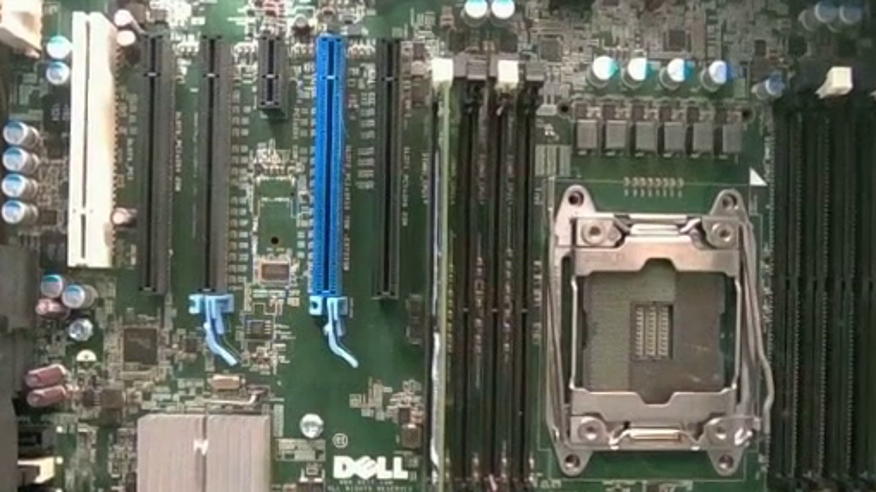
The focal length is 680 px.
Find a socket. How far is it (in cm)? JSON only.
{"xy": [660, 320], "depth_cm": 24.2}
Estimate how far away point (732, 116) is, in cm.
24.4
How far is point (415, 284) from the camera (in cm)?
24.2
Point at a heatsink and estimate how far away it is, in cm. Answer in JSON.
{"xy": [205, 477], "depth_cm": 23.4}
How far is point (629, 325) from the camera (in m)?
0.241
